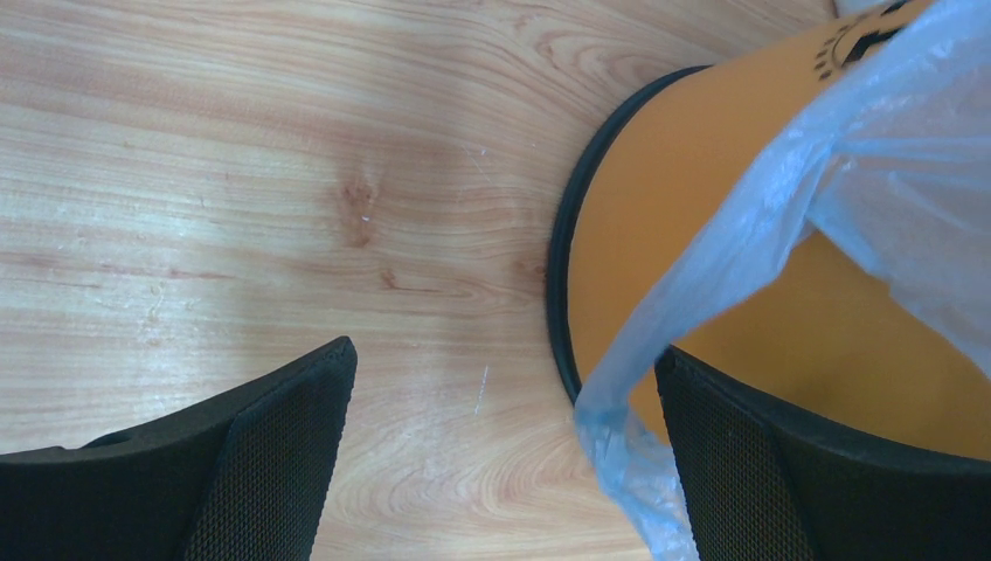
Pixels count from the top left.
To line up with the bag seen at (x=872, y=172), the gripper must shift right.
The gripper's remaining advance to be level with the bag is 0.030 metres.
